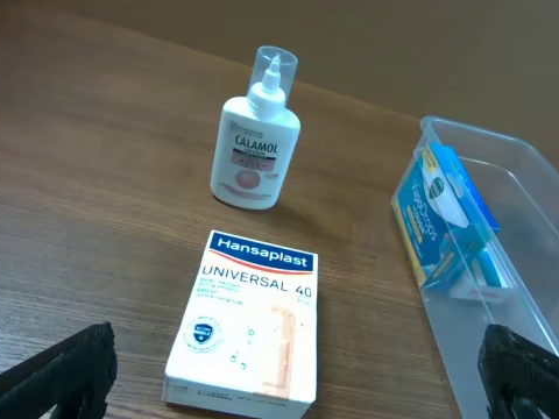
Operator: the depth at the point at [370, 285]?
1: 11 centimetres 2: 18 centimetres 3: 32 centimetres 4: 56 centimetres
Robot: 3
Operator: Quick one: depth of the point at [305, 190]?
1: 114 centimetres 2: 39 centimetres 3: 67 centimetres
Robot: 2
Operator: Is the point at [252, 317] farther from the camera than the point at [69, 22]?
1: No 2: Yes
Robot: 1
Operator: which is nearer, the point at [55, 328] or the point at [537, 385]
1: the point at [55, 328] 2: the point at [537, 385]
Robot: 2
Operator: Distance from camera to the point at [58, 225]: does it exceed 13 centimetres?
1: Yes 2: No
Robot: 1
